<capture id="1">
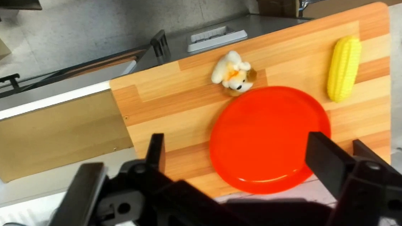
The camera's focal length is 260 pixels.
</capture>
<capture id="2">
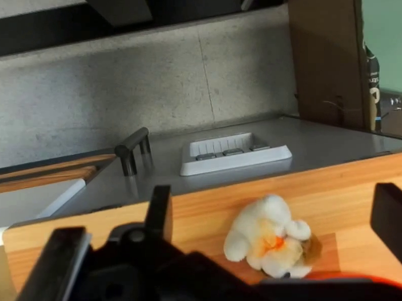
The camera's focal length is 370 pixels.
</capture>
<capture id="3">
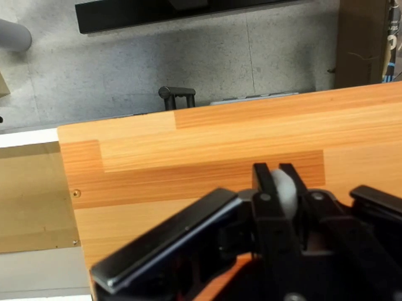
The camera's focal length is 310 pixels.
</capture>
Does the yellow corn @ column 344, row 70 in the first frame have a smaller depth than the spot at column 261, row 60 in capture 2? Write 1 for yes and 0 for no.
1
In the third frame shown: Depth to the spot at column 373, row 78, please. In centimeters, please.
41.5 cm
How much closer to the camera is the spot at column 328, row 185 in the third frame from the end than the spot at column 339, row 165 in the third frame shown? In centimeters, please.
10.2 cm
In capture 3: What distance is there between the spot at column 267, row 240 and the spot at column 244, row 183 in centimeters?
16.7 cm
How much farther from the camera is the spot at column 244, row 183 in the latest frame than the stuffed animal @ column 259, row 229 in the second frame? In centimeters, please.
5.0 cm
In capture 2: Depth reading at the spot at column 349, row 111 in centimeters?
48.7 cm
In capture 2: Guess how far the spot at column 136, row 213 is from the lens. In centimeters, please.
25.4 cm
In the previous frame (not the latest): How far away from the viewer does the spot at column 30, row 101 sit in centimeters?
80.2 cm
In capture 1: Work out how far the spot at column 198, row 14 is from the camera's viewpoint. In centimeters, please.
87.6 cm
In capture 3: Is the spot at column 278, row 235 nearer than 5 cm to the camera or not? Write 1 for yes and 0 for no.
0
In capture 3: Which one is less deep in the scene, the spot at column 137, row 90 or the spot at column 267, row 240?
The spot at column 267, row 240
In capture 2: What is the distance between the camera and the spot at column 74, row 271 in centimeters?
9.7 cm
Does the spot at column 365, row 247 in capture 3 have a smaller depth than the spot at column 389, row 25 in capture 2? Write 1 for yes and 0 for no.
1
